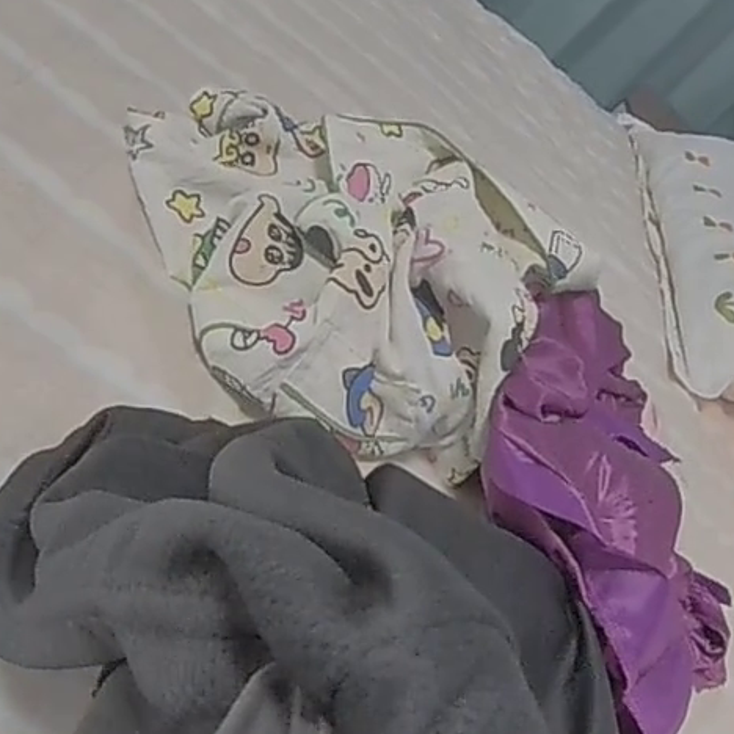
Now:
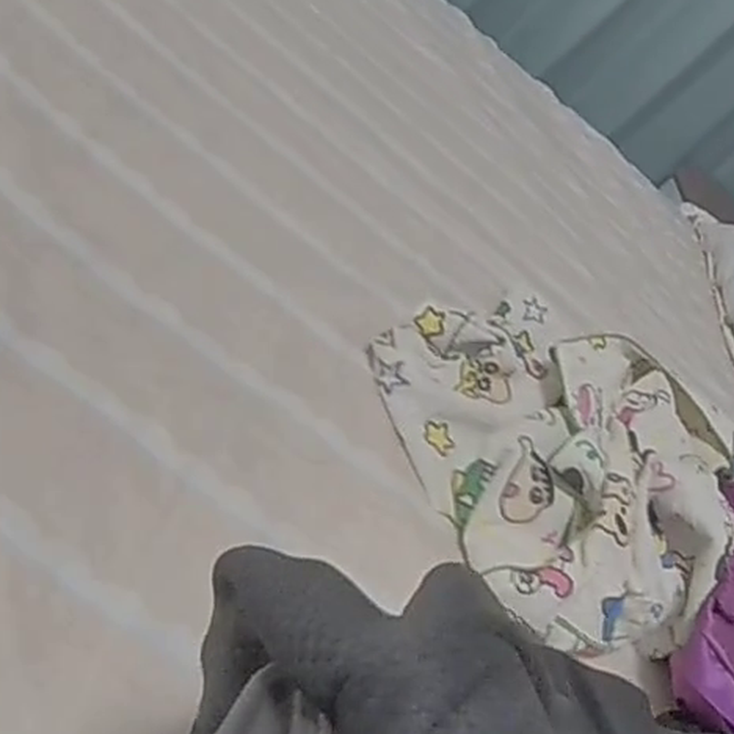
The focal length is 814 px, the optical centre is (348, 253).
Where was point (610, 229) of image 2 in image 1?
[513, 112]
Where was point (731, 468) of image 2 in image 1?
[553, 272]
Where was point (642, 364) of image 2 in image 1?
[446, 156]
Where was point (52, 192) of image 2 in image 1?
out of view
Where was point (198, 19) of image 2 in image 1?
out of view
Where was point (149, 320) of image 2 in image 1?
out of view
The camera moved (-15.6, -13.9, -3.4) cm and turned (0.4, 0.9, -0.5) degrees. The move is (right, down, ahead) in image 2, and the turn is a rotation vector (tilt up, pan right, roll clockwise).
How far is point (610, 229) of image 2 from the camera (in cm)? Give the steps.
In image 1: (513, 112)
Lens distortion: too large to triangulate
Depth by eye ≈ 106.4 cm
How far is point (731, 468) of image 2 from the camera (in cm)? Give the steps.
In image 1: (553, 272)
Lens distortion: too large to triangulate
Depth by eye ≈ 54.2 cm
